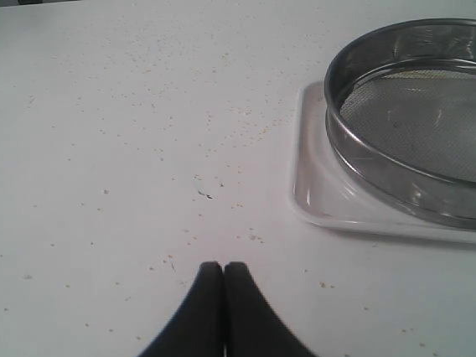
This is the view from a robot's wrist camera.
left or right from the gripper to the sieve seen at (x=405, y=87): Right.
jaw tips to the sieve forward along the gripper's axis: 30.3cm.
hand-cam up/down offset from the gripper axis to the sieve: Up 1.7cm.
